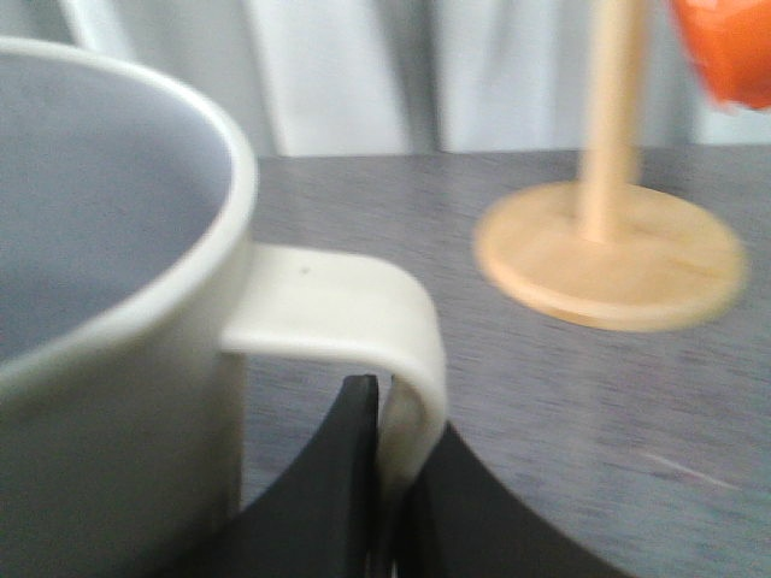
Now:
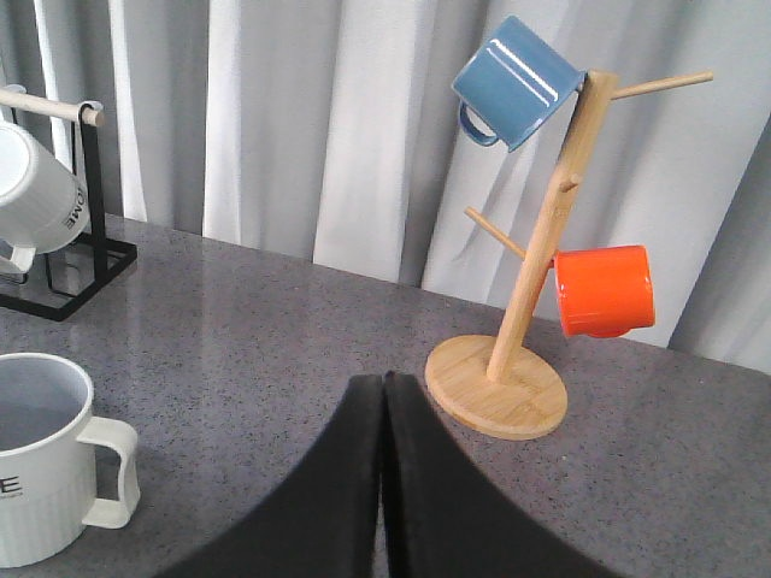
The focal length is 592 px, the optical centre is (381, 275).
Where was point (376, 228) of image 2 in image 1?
[355, 73]
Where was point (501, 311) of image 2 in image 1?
[572, 151]
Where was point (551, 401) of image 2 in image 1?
[711, 250]
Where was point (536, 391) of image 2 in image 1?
[680, 241]
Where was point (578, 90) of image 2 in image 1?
out of view
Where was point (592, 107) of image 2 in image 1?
out of view
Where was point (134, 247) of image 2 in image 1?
hidden
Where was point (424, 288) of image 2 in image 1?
[448, 149]
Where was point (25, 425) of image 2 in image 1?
out of view
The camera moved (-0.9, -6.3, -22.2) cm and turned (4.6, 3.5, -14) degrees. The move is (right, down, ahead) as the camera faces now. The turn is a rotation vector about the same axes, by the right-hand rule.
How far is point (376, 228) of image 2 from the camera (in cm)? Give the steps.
Match in image 1: (355, 73)
Lens distortion: small
Corrected for the turn = (355, 73) rotated by (-4.6, -3.5, 14) degrees = (363, 119)
Shift in y = 119 - 228 = -109 px
Pixels from centre = 119 - 275 = -156 px
Depth = (focal length × move down - pixels from centre × move ahead) / shift = (592 × (-6.3) - (-156) × (-22.2)) / (-109) = (-3729.6 - 3463.2) / (-109) = -7192.8 / (-109) = 66.0 cm
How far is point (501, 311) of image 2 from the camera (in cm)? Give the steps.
Match in image 1: (572, 151)
Lens distortion: small
Corrected for the turn = (572, 151) rotated by (-4.6, -3.5, 14) degrees = (549, 245)
Shift in y = 245 - 311 = -66 px
Pixels from centre = 245 - 275 = -30 px
Depth = (focal length × move down - pixels from centre × move ahead) / shift = (592 × (-6.3) - (-30) × (-22.2)) / (-66) = (-3729.6 - 666) / (-66) = -4395.6 / (-66) = 66.6 cm
